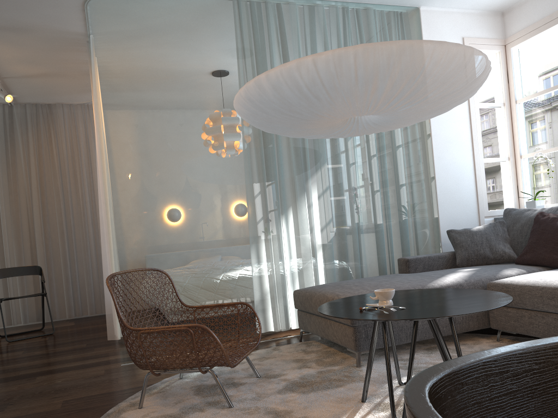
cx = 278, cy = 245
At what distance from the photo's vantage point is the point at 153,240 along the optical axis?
3.60m

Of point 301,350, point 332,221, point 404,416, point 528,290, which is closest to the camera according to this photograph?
point 404,416

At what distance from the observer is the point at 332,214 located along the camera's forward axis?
4.08 m

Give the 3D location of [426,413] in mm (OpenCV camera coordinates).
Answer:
(119, 136, 389)

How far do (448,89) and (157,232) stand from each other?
2.22 metres

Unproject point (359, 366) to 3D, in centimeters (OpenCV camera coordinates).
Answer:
(48, 72, 286)

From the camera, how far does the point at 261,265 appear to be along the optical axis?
387 cm

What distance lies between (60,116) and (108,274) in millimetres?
2911

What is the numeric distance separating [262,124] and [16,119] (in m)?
4.48

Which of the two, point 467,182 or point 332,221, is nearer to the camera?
point 332,221

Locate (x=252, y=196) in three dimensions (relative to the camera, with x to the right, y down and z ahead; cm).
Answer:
(-22, -39, 385)

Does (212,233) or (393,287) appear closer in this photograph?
(393,287)

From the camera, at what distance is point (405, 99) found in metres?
2.47

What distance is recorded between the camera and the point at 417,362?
9.25 feet

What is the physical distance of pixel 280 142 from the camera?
3.94 meters

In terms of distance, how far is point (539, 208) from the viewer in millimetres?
3870

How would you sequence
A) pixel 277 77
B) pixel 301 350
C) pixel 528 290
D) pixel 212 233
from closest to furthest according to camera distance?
pixel 277 77 → pixel 528 290 → pixel 301 350 → pixel 212 233

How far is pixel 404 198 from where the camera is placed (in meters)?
4.31

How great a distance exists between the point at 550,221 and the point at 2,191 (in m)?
5.86

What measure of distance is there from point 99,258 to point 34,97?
210 cm

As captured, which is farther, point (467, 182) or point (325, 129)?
point (467, 182)

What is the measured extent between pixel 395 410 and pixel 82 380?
2.13 metres

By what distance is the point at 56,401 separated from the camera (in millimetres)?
2785
